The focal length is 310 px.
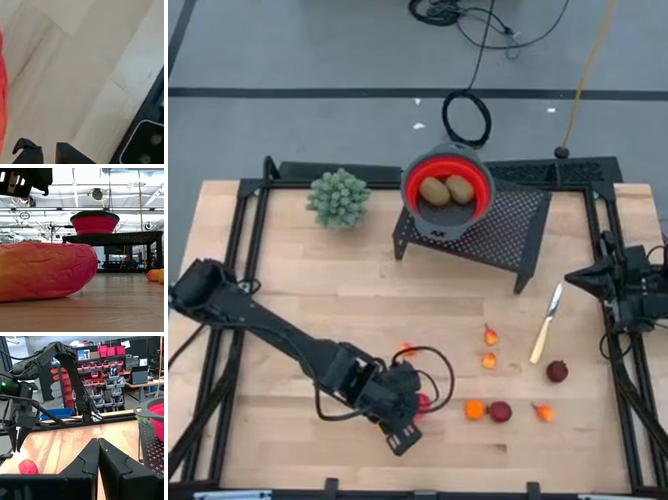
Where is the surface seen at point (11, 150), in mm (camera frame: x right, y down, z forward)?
(-49, 48, 210)

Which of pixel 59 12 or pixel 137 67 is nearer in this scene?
pixel 59 12

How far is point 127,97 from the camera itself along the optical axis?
0.267m

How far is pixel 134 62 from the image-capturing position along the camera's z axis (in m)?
0.267

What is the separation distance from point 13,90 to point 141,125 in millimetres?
112

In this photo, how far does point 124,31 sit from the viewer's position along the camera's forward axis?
0.258m

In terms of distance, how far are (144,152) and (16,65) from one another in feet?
0.392

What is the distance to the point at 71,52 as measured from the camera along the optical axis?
23.1 cm

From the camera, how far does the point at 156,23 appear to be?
0.277 metres

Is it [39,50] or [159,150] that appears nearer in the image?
[39,50]

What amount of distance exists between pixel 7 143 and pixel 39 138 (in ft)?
0.083

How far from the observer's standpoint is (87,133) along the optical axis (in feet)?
0.810

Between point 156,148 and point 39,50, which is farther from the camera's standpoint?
point 156,148

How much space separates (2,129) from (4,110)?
1.0 cm

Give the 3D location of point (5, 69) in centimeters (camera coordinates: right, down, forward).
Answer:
(-3.9, -0.6, 15.2)

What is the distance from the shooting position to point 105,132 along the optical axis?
25.7 cm

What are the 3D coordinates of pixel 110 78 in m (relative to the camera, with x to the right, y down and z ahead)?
(0.021, -0.003, 0.255)

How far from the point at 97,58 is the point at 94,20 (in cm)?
2.9

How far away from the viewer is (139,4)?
0.264 metres

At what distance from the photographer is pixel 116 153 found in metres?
0.263

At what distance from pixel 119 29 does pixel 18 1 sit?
0.089 metres

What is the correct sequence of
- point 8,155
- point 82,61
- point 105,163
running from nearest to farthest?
point 8,155
point 82,61
point 105,163

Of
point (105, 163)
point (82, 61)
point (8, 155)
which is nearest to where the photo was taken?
point (8, 155)
